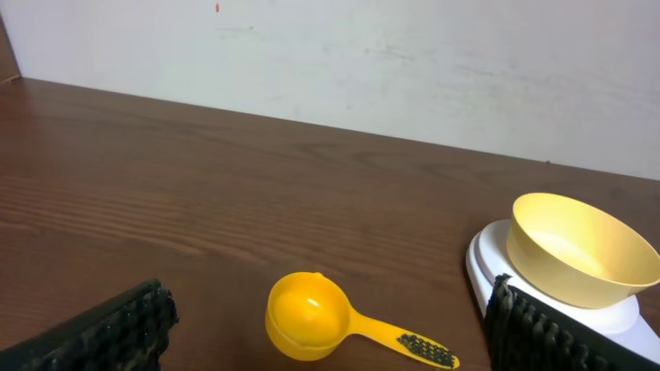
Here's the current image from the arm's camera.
If you pull the white scale @ (615, 321) toward the centre of the photo, on which side of it are you, left or right? Answer: left
Would a gripper starting at the left edge of the image have less or more risk of hitting the pale yellow bowl @ (581, 254) than one at the right edge? Answer: less
